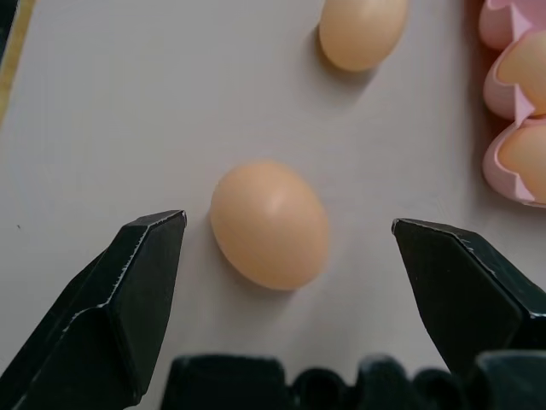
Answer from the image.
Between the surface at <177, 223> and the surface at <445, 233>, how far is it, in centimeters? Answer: Approx. 6.7 centimeters
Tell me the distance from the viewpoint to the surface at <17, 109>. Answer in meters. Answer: Approx. 0.113 meters
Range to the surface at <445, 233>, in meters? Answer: Approx. 0.075 meters
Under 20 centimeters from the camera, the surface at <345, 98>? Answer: Yes
